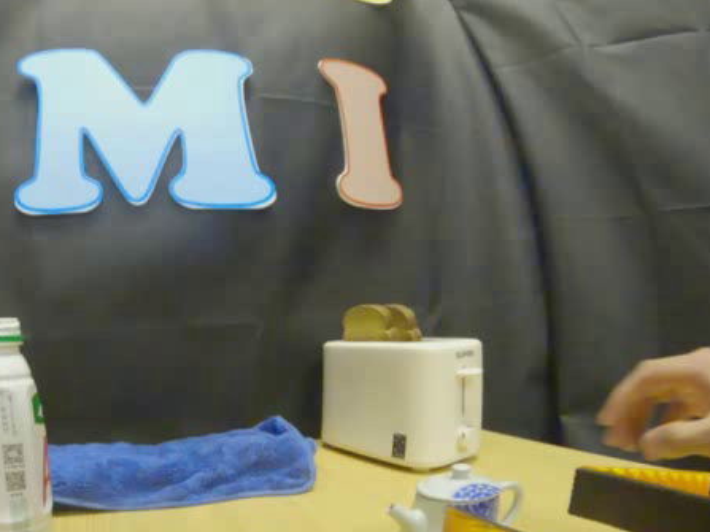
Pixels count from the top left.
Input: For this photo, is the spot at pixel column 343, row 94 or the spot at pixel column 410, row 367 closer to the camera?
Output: I'd say the spot at pixel column 410, row 367.
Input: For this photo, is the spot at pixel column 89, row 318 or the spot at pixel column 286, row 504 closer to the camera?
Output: I'd say the spot at pixel column 286, row 504.
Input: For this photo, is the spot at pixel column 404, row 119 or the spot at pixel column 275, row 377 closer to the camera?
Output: I'd say the spot at pixel column 275, row 377.
